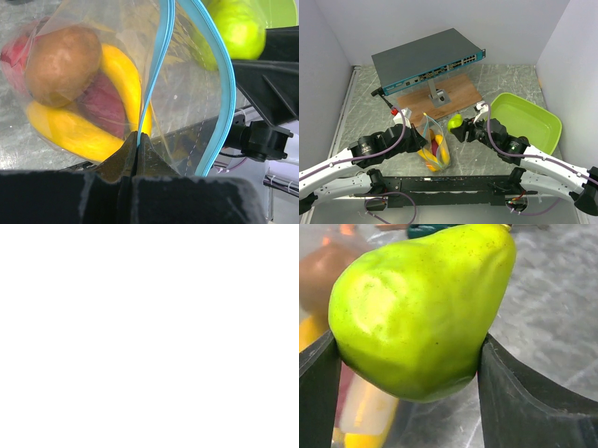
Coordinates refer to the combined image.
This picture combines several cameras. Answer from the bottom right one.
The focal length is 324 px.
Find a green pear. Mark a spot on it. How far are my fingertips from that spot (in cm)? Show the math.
Where the fingertips would meet: at (411, 339), depth ≈ 14.9 cm
Green pear: at (419, 308), depth ≈ 11.4 cm
Forward = object depth - fingertip depth = 11.4 - 14.9 = -3.5 cm
Right of the fingertips ≈ 0.4 cm
Down from the fingertips ≈ -1.5 cm
Straight-line distance = √(forward² + right² + down²) = √((-3.5)² + 0.4² + (-1.5)²) = 3.8 cm
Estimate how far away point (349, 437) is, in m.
0.243
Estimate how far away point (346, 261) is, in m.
0.268
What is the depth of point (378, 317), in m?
0.115
